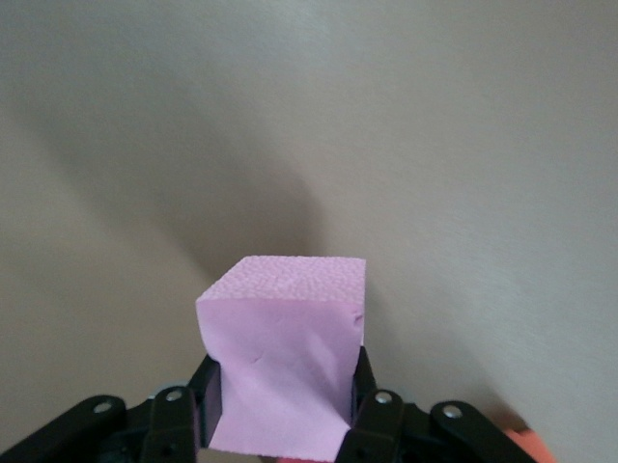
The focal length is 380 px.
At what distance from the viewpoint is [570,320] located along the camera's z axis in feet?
0.77

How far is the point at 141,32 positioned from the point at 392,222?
0.19 m

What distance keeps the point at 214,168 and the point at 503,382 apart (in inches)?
9.21

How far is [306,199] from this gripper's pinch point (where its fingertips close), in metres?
0.11

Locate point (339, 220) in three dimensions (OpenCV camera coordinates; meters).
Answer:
(0.017, -0.010, 0.234)

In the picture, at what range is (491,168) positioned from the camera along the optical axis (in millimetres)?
220

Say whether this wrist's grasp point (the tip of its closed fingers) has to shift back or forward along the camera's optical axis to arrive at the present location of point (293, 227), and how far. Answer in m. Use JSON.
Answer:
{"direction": "forward", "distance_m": 0.073}

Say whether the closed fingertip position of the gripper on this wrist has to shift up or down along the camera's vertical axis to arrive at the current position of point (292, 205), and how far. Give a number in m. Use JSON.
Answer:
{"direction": "up", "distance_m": 0.081}

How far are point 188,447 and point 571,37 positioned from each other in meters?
0.26

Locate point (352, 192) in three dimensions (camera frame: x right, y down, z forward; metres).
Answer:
(0.025, -0.026, 0.229)

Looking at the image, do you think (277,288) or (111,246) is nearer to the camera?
(277,288)

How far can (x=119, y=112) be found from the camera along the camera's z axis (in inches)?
9.13

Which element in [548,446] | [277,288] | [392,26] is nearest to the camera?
[277,288]

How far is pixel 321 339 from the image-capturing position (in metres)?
0.13

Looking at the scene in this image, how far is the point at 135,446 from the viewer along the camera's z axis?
10.5 cm

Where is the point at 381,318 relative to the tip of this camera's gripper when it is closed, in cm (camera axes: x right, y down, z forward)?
(5.6, -0.8, 8.0)

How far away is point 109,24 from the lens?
0.22 m

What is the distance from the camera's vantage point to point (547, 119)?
21.1 cm

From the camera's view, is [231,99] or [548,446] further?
[548,446]

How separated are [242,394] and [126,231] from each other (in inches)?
6.35

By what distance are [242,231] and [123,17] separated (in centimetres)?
14.6

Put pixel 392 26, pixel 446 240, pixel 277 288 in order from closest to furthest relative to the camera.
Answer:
1. pixel 277 288
2. pixel 392 26
3. pixel 446 240

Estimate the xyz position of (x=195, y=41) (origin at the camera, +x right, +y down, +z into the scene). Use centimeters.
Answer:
(-6.9, -11.5, 21.9)

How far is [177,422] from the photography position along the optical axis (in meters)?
0.10

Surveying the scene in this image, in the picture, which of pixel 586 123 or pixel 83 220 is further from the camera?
pixel 83 220

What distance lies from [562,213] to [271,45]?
19.8 centimetres

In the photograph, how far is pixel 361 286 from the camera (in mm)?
138
